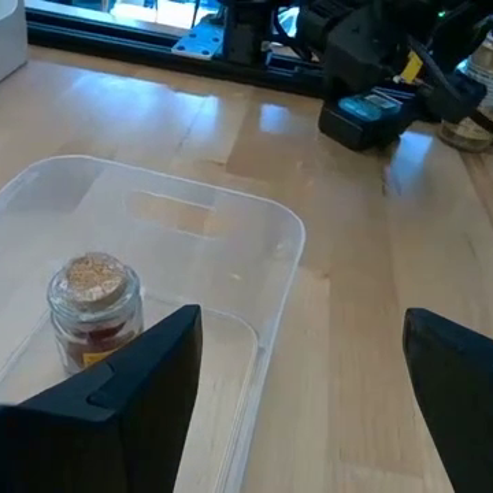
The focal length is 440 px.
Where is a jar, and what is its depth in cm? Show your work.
Position in the image: (93, 289)
Opposite edges: (51, 321), (140, 297)
Span in pixels = √((140 − 51)² + (321 − 297)²) = 92 px
Physical span ≈ 3.9 cm
Depth = focal length × physical span ÷ span in pixels = 440 × 3.9 ÷ 92 = 18.7 cm
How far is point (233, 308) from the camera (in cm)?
27.1
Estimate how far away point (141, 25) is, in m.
0.609
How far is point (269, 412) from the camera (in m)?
0.224
